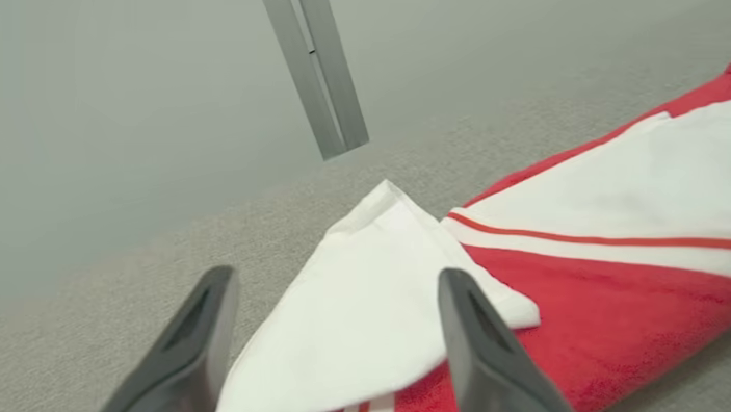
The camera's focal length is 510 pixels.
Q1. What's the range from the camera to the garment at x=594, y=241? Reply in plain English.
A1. Roughly 0.192 m from the viewpoint.

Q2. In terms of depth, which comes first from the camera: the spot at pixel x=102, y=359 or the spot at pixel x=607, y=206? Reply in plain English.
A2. The spot at pixel x=607, y=206, by the look of it.

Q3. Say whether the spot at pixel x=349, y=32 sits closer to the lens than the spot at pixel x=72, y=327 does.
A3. No.

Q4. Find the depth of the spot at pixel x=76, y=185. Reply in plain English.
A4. 0.640 m from the camera.

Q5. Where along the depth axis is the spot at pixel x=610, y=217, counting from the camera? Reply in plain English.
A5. About 0.199 m from the camera.

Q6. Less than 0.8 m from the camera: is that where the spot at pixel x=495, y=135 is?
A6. Yes.

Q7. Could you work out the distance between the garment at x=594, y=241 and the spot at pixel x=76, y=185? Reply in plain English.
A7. I get 0.646 m.

